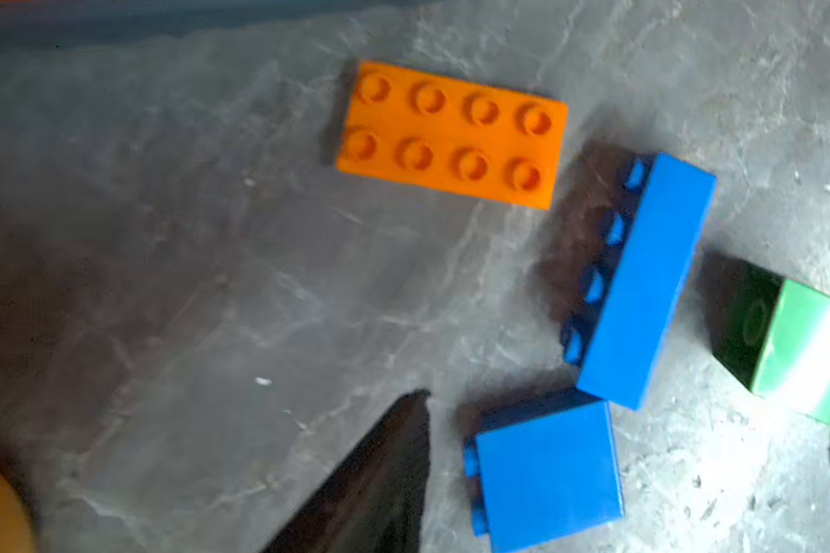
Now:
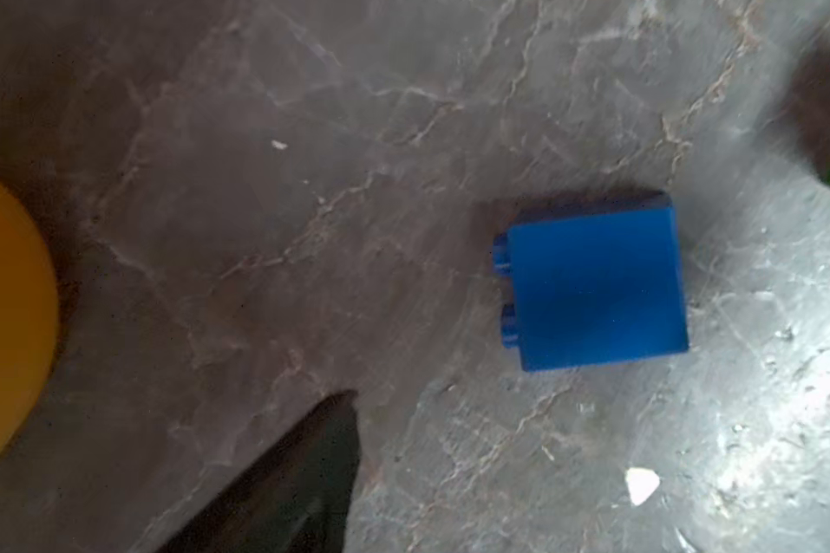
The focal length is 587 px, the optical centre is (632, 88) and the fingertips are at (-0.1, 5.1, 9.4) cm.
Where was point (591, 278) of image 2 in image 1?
[546, 468]
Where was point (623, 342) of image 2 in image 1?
[573, 518]
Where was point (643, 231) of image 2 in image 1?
[586, 422]
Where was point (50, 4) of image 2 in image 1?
[33, 275]
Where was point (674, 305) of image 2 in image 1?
[611, 480]
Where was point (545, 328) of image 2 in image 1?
[510, 516]
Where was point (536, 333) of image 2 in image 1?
[503, 522]
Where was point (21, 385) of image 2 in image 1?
out of view
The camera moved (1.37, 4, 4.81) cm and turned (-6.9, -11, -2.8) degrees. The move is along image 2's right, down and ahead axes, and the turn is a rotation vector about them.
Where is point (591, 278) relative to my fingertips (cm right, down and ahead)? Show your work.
Match in image 1: (546, 468)
Lens distortion: small, but non-square pixels can throw off triangulation
Depth ≈ 13.2 cm
Right of the camera ≈ -0.9 cm
Down from the camera ≈ 4.0 cm
From the fingertips = (right, down, depth) - fingertips = (-0.9, 4.0, 13.2) - (-0.1, 5.1, 9.4) = (-0.8, -1.1, 3.8) cm
Between the fingers? no
